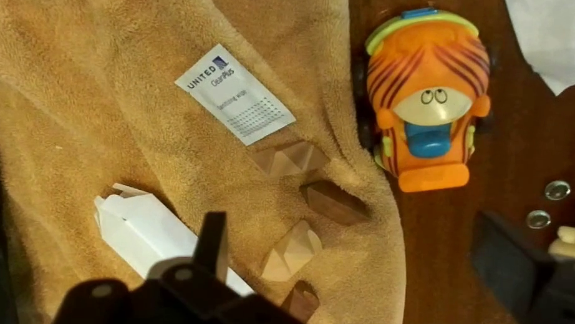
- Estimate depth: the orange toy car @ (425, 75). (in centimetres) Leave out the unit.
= 29.1
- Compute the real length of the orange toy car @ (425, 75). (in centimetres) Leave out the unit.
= 12.4
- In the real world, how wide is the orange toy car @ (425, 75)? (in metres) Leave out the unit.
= 0.088
